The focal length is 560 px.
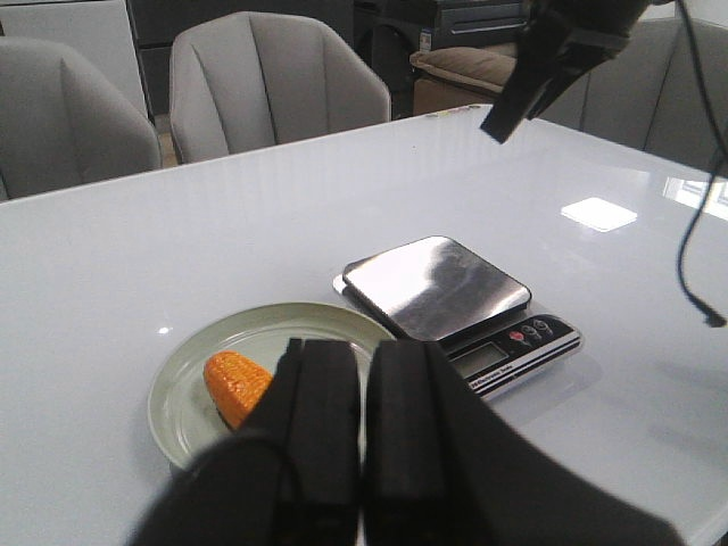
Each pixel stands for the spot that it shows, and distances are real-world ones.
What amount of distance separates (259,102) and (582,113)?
2.235 feet

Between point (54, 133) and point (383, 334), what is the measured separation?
832 mm

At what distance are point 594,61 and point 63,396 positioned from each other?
1.543ft

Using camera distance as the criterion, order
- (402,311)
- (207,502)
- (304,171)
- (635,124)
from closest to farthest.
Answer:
(207,502)
(402,311)
(304,171)
(635,124)

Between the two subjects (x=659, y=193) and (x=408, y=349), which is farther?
(x=659, y=193)

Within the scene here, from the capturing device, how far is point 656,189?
0.793 metres

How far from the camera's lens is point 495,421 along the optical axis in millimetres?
83

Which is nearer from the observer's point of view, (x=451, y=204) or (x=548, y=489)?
(x=548, y=489)

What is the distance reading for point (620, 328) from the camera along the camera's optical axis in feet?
1.726

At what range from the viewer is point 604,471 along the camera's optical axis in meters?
0.390

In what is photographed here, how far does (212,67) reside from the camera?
115.2 centimetres

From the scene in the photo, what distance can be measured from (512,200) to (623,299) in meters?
0.238

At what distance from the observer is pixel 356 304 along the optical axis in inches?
20.55

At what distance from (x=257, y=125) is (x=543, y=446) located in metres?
0.990

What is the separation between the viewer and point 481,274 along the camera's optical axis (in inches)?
21.14

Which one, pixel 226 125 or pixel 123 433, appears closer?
pixel 123 433

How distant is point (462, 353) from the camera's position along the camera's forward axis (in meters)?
0.460

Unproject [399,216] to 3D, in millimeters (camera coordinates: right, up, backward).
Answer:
(45, 41, -726)

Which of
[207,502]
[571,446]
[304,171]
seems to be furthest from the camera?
[304,171]

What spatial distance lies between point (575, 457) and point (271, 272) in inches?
13.77

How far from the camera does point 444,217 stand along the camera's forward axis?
72.2cm

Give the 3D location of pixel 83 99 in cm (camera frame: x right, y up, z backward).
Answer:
(-50.1, 26.4, -100.2)

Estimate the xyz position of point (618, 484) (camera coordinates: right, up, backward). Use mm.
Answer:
(171, -160, -381)
